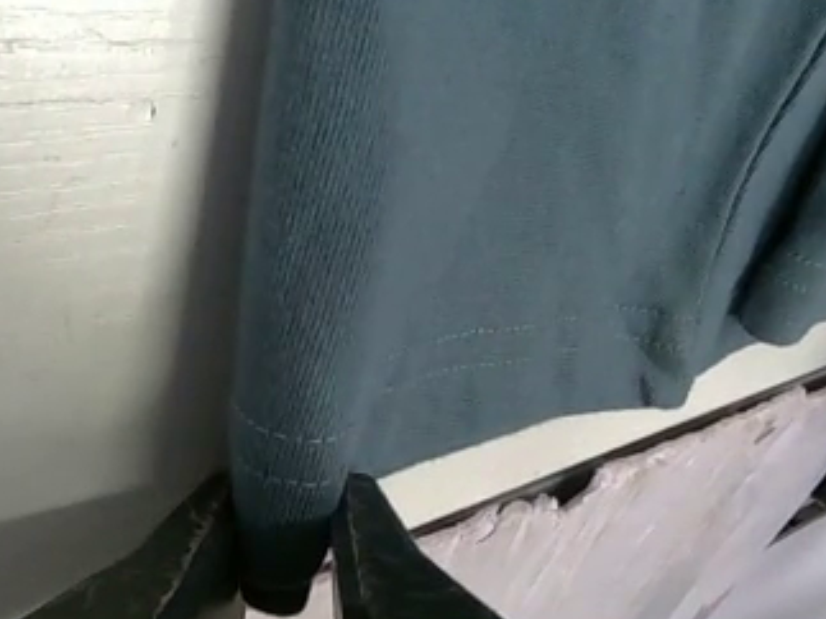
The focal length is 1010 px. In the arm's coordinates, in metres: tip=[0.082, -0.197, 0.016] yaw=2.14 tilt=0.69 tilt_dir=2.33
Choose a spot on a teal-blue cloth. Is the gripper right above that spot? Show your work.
Teal-blue cloth: pixel (653, 39)
Going straight down, the gripper lands at: (282, 488)
Offset right in the image: about 0.068 m
Offset up in the image: about 0.050 m
Image right, in the arm's axes = (cos(yaw), sin(yaw)) = (cos(2.14), sin(2.14)) = (-0.539, 0.842)
Image up, in the arm's axes = (-sin(yaw), cos(yaw)) = (-0.842, -0.539)
Move = offset right * image right + offset up * image up = 0.068 * (-0.539, 0.842) + 0.050 * (-0.842, -0.539) = (-0.079, 0.030) m
New position = tip + move = (0.082, -0.197) + (-0.079, 0.030) = (0.003, -0.167) m
Length of the move = sqrt((-0.079)^2 + 0.030^2) = 0.085 m
Lined up (within 0.02 m)? 0.085 >= 0.02, so no
